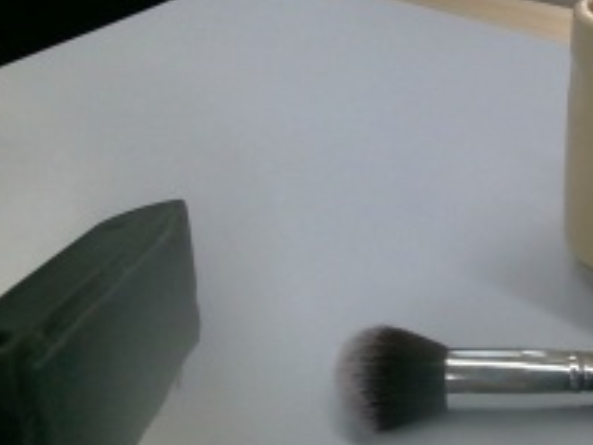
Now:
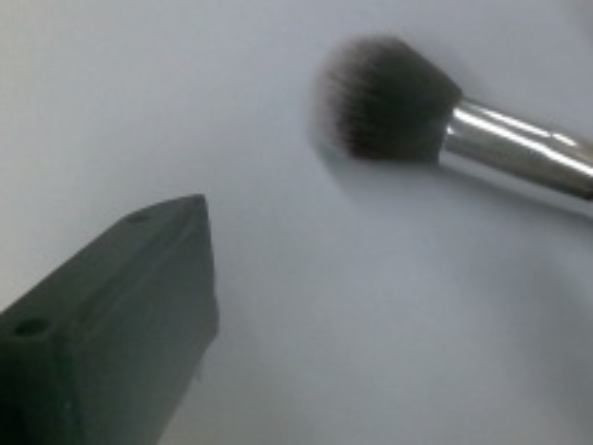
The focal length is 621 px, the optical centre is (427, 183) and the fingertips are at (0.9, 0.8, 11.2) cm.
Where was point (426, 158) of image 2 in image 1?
[437, 408]
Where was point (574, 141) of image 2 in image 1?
[539, 351]
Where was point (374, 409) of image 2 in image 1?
out of view
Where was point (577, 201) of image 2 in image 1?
[560, 395]
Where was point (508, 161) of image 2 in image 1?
[499, 382]
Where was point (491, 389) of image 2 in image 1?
out of view
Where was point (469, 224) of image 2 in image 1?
out of view
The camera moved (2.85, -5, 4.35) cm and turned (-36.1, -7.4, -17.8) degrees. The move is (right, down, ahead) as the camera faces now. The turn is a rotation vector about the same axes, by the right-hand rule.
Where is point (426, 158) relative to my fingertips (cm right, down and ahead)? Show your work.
Match in image 1: (437, 408)
Lens distortion: small
Corrected for the turn = (437, 408) rotated by (36.1, 7.4, 17.8) degrees = (511, 14)
Disparity in y = 14 - 158 = -144 px
Pixels from centre = 14 - 183 = -169 px
Depth = (focal length * move down - pixels from centre * move ahead) / disparity = (621 * (-5) - (-169) * 4.35) / (-144) = (-3105 - (-735.15)) / (-144) = -2369.85 / (-144) = 16.5 cm
Right of the camera = (x - centre x) * depth / focal length = (426 - 427) * 16.5 / 621 = 0.0 cm
Down from the camera = (y - centre y) * depth / focal length = (158 - 183) * 16.5 / 621 = -0.7 cm
Offset = (right, down, depth) - fingertips = (0.0, -0.7, 16.5) - (0.9, 0.8, 11.2) = (-0.9, -1.5, 5.3) cm
If I closed now, would that point be between the fingertips? no
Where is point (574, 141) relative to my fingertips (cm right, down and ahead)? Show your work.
Match in image 1: (539, 351)
Lens distortion: small
Corrected for the turn = (539, 351) rotated by (36.1, 7.4, 17.8) degrees = (632, -7)
Disparity in y = -7 - 141 = -148 px
Pixels from centre = -7 - 183 = -190 px
Depth = (focal length * move down - pixels from centre * move ahead) / disparity = (621 * (-5) - (-190) * 4.35) / (-148) = (-3105 - (-826.5)) / (-148) = -2278.5 / (-148) = 15.4 cm
Right of the camera = (x - centre x) * depth / focal length = (574 - 427) * 15.4 / 621 = 3.6 cm
Down from the camera = (y - centre y) * depth / focal length = (141 - 183) * 15.4 / 621 = -1.0 cm
Offset = (right, down, depth) - fingertips = (3.6, -1.0, 15.4) - (0.9, 0.8, 11.2) = (2.7, -1.8, 4.2) cm
If I closed now, would that point be between the fingertips? no
